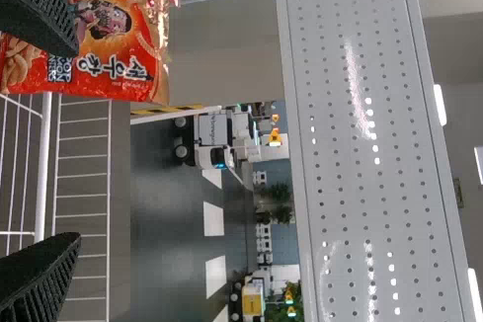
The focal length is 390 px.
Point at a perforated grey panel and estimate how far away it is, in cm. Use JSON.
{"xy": [373, 155], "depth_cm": 48.8}
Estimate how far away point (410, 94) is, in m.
0.503
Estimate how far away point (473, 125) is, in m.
2.299
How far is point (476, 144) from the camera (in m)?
2.287
